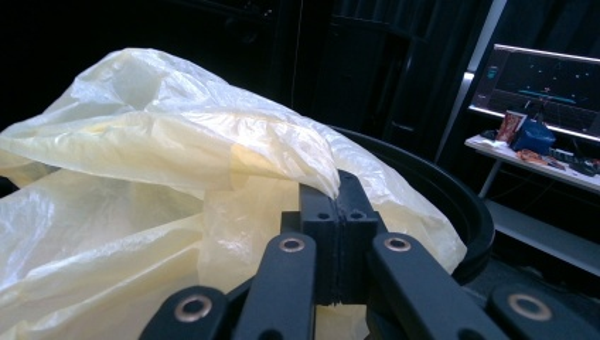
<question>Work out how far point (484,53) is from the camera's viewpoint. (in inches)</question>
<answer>68.3 in</answer>
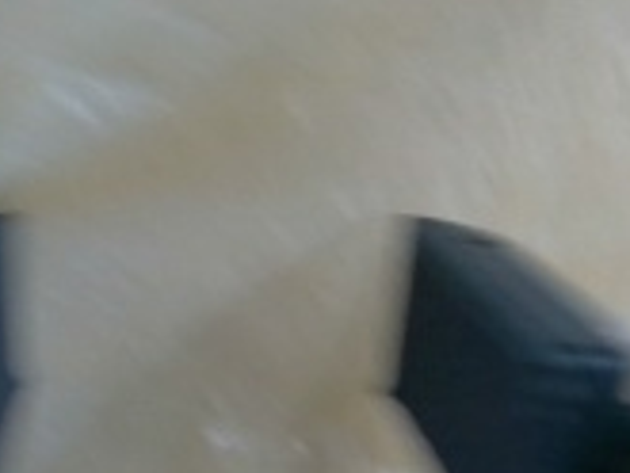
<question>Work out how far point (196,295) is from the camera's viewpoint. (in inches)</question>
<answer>6.1 in</answer>
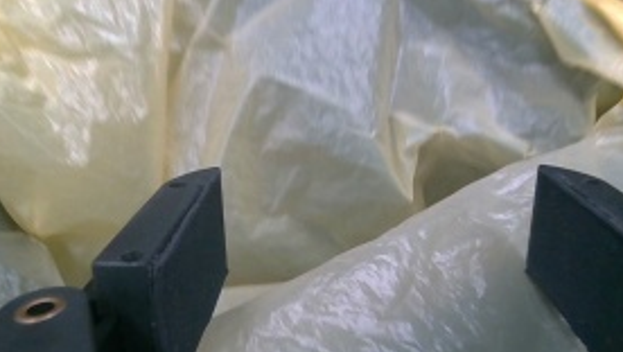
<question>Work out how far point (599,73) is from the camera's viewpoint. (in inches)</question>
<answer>6.9 in</answer>
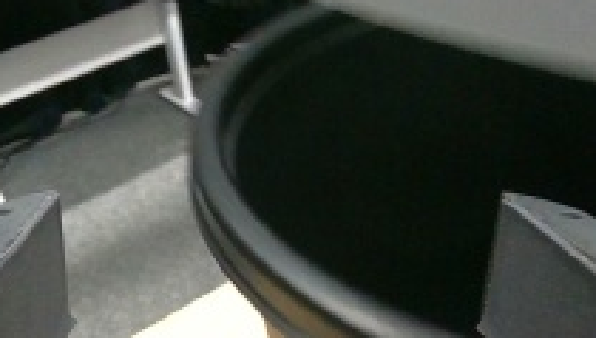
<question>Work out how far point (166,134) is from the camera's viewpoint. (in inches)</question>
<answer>81.6 in</answer>
